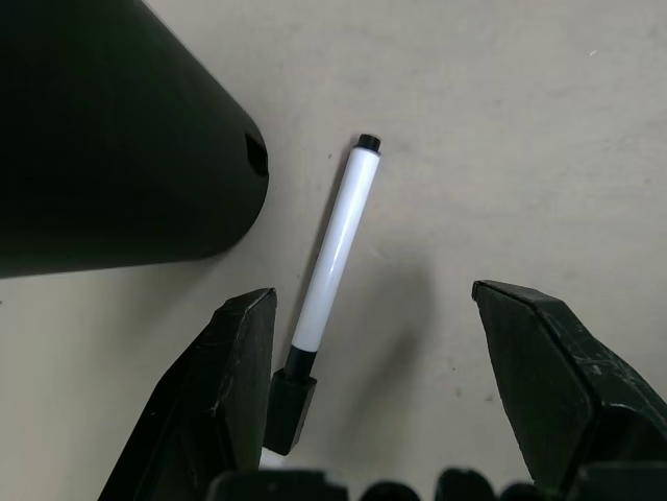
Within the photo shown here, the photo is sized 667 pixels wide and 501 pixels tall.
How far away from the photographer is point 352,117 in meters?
0.135

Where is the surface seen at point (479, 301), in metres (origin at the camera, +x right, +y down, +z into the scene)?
(0.036, 0.012, 0.103)

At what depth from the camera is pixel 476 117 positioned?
0.126 meters

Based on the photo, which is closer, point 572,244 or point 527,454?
point 527,454

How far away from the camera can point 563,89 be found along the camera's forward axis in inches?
4.80

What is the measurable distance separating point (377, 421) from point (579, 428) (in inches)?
2.98

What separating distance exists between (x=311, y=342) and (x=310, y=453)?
3.9cm

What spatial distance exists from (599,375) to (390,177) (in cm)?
8.4

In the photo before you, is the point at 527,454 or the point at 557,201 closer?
the point at 527,454

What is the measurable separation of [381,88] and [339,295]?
0.225ft

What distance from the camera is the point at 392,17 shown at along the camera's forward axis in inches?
5.25

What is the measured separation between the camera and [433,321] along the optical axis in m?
0.127

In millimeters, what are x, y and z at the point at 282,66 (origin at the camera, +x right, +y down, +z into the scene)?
(-17, -64, 142)

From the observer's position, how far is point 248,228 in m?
0.137

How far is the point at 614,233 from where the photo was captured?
11.8cm

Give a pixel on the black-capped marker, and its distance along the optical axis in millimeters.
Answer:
(328, 278), 127 millimeters

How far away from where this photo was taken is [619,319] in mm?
116
